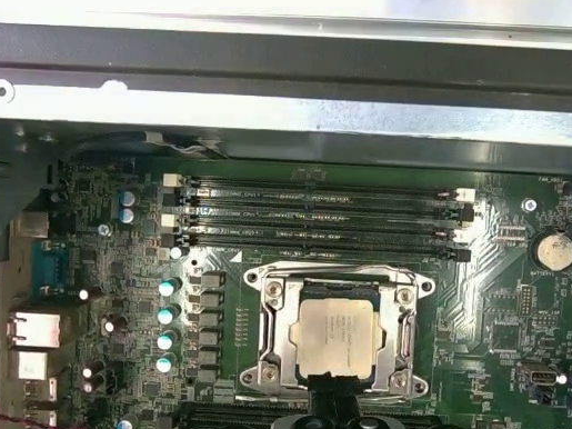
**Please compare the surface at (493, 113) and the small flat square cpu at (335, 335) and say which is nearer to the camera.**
surface at (493, 113)

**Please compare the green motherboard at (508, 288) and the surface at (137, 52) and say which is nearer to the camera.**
surface at (137, 52)

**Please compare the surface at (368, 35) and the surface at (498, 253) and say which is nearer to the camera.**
surface at (368, 35)

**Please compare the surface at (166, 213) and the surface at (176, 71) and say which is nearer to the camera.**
surface at (176, 71)

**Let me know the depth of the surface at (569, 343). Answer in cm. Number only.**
23.4

